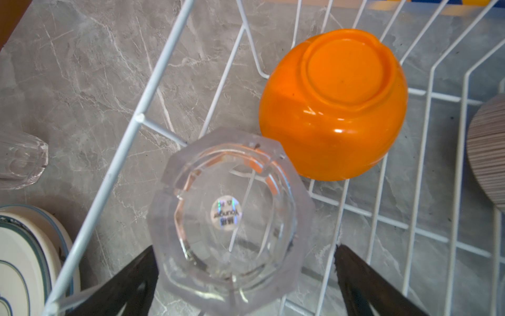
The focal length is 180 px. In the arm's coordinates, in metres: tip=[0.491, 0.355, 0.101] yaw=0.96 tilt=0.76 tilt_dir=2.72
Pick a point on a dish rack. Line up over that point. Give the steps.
Dish rack: pixel (56, 304)
Spot straight below the gripper: (259, 233)
Gap right in the picture ≈ -0.073 m
Gap up in the picture ≈ -0.013 m
Picture right, in the arm's axes = (cos(yaw), sin(yaw)) = (cos(0.96), sin(0.96)) = (0.574, 0.819)
Picture up, in the arm's axes = (-sin(yaw), cos(yaw)) = (-0.819, 0.574)
Move = gap right × picture right + gap up × picture up = -0.073 × (0.574, 0.819) + (-0.013) × (-0.819, 0.574) = (-0.031, -0.067) m
Goal = tip + move = (0.491, 0.355) + (-0.031, -0.067) = (0.460, 0.288) m
Distance to move = √((-0.031)² + (-0.067)²) = 0.074 m
Lined up before moving (within 0.02 m)? 0.074 ≥ 0.02, so no
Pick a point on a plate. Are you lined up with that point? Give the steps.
Plate: pixel (60, 234)
Spot straight below the gripper: (259, 233)
Gap right in the picture ≈ -0.200 m
Gap up in the picture ≈ -0.001 m
Picture right, in the arm's axes = (cos(yaw), sin(yaw)) = (cos(0.96), sin(0.96)) = (0.574, 0.819)
Picture up, in the arm's axes = (-sin(yaw), cos(yaw)) = (-0.819, 0.574)
Move = gap right × picture right + gap up × picture up = -0.200 × (0.574, 0.819) + (-0.001) × (-0.819, 0.574) = (-0.114, -0.164) m
Goal = tip + move = (0.491, 0.355) + (-0.114, -0.164) = (0.377, 0.191) m
Distance to move = √((-0.114)² + (-0.164)²) = 0.200 m
Lined up (within 0.02 m)? 0.200 ≥ 0.02, so no
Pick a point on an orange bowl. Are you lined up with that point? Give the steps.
Orange bowl: pixel (335, 95)
Spot straight below the gripper: (259, 233)
Gap right in the picture ≈ 0.057 m
Gap up in the picture ≈ 0.084 m
Picture right, in the arm's axes = (cos(yaw), sin(yaw)) = (cos(0.96), sin(0.96)) = (0.574, 0.819)
Picture up, in the arm's axes = (-sin(yaw), cos(yaw)) = (-0.819, 0.574)
Move = gap right × picture right + gap up × picture up = 0.057 × (0.574, 0.819) + 0.084 × (-0.819, 0.574) = (-0.036, 0.095) m
Goal = tip + move = (0.491, 0.355) + (-0.036, 0.095) = (0.455, 0.450) m
Distance to move = √((-0.036)² + 0.095²) = 0.102 m
Lined up (within 0.02 m)? 0.102 ≥ 0.02, so no
